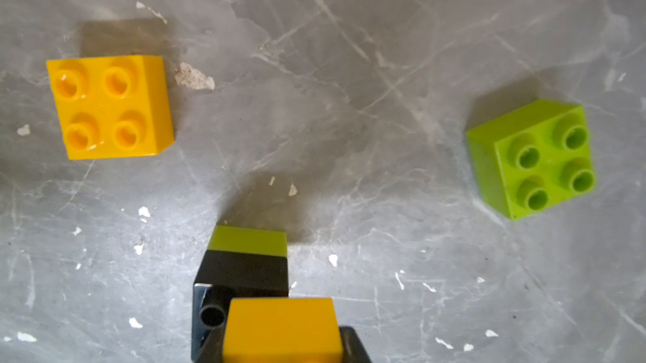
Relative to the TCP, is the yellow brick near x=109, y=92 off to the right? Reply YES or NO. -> NO
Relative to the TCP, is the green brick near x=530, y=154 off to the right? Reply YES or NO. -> YES
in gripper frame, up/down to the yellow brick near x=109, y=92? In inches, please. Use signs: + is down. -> -2.5
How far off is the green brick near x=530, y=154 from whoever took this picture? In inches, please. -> 4.4
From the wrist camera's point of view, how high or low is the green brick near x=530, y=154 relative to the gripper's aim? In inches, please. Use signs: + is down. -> -1.6
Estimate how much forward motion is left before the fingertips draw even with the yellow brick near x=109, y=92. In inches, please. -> 1.4
